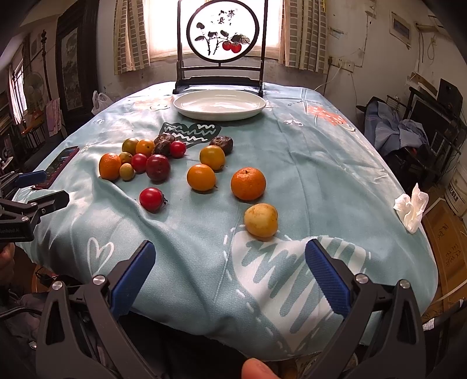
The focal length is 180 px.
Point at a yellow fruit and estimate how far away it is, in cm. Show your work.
Location: (260, 220)
Edge pixels: (243, 222), (278, 222)
Size in pixels = 278 - 243 = 35 px
Real size: about 3.5 cm
Depth = focal length * real size / size in pixels = 180 * 3.5 / 35 = 18.0 cm
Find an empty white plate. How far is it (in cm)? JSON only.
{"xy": [219, 104], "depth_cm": 50.2}
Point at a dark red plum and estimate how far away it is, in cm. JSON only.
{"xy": [158, 167], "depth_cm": 23.8}
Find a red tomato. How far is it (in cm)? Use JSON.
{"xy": [151, 199], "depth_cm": 20.2}
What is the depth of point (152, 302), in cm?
12.7
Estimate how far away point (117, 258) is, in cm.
14.7
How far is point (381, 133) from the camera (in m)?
0.744
